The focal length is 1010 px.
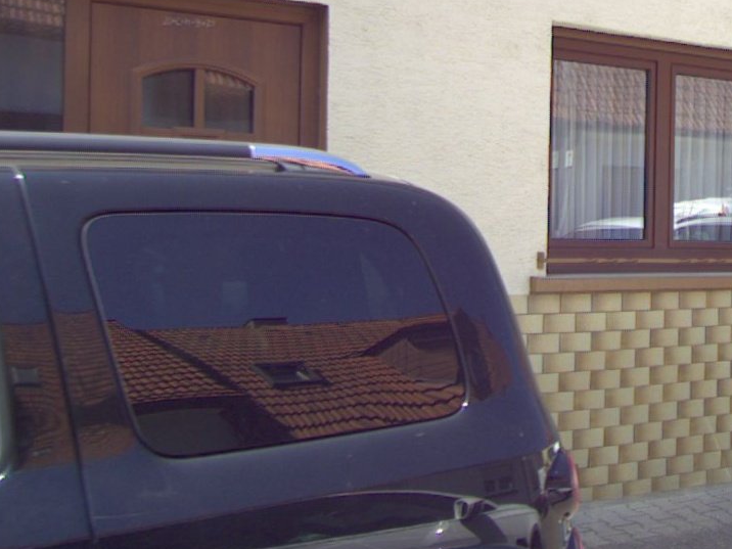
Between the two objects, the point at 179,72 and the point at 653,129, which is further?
the point at 653,129

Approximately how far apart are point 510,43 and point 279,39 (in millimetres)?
1184

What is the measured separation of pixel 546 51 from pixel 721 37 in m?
1.14

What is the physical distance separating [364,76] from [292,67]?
340 mm

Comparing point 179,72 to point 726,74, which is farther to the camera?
point 726,74

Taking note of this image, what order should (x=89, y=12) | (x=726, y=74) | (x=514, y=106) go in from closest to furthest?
1. (x=89, y=12)
2. (x=514, y=106)
3. (x=726, y=74)

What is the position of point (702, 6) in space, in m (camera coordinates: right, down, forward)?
(1.94, -1.49, 5.56)

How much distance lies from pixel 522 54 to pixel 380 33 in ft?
2.60

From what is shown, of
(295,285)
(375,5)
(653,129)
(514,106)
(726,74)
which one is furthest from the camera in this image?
(726,74)

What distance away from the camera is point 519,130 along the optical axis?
516cm

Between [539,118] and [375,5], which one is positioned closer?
[375,5]

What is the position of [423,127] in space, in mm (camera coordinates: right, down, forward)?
(288, -698, 4948)

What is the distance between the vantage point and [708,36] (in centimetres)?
558

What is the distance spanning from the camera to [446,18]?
4.93m

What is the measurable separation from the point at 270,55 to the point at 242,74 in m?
0.15

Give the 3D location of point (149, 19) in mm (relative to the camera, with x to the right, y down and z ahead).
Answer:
(-934, -1080, 4578)

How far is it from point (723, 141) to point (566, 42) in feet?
5.52

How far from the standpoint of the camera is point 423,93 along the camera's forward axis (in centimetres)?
492

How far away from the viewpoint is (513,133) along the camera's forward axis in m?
5.15

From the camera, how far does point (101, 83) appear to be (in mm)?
4521

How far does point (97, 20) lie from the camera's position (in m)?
4.48

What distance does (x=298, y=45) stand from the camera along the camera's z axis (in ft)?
15.9

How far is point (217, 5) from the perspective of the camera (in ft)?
15.2
